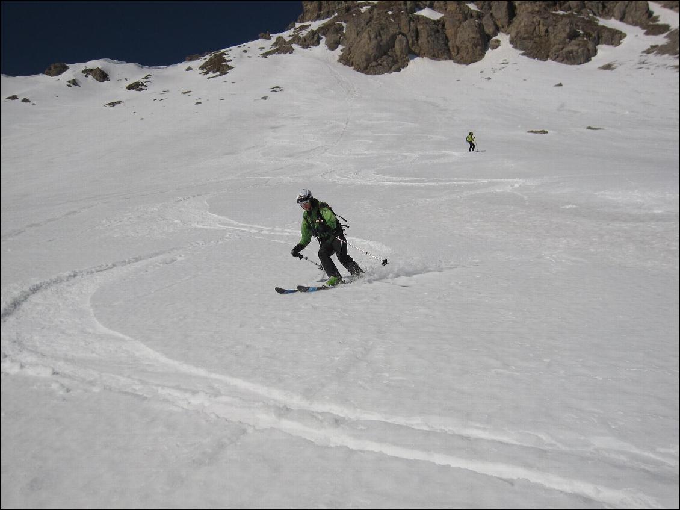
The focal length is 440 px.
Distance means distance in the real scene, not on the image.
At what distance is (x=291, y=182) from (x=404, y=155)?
814cm

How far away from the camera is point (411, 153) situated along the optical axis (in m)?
25.8

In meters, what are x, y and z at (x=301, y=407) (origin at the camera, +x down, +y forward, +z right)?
(1.29, 3.67, -0.32)

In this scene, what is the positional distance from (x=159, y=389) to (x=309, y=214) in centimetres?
408

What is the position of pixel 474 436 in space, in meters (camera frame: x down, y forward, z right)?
(1.32, 3.15, 0.97)

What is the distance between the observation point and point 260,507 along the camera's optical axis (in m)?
2.66

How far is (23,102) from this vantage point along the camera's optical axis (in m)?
62.7

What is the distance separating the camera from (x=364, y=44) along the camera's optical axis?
7569cm

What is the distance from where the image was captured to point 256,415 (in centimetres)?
361

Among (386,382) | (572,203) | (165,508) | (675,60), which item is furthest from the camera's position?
(675,60)

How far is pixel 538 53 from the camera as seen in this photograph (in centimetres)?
7406

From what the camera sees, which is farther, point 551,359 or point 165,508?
point 551,359

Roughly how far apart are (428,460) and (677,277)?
6335 millimetres

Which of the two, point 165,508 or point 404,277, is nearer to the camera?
point 165,508

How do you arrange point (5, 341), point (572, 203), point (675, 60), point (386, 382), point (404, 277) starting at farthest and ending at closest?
point (675, 60)
point (572, 203)
point (404, 277)
point (5, 341)
point (386, 382)

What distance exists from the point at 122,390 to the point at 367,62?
77817 millimetres

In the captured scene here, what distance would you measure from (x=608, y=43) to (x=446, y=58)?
86.6ft

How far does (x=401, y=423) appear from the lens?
3.38m

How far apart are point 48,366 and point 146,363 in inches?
44.0

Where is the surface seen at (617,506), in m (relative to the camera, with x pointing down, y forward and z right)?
(1.44, 2.49, 1.59)

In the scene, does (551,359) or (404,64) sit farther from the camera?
(404,64)

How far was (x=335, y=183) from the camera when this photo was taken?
19297 millimetres

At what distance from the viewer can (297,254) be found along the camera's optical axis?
771cm
